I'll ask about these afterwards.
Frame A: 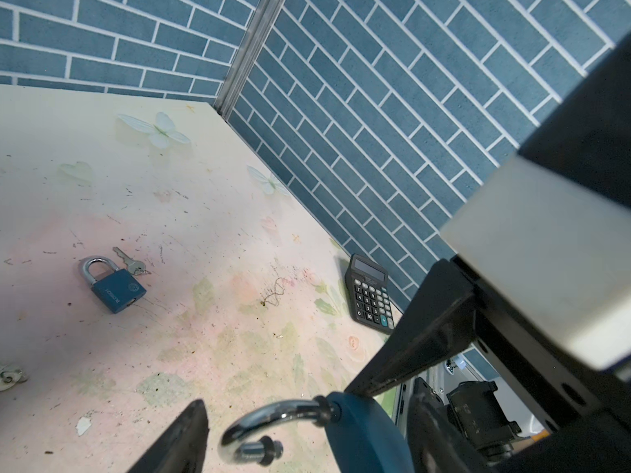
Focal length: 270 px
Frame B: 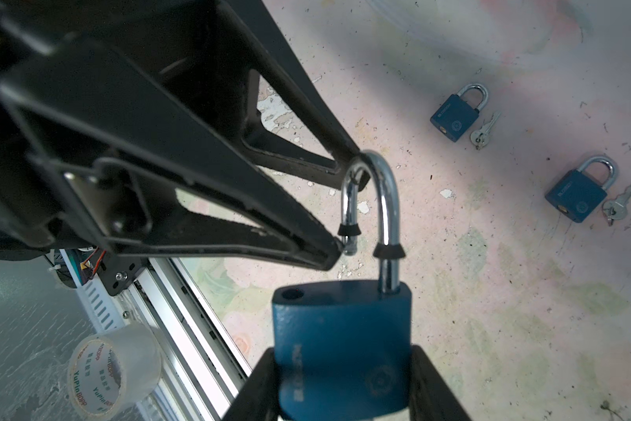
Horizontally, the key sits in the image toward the right.
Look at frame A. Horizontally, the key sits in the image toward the left.
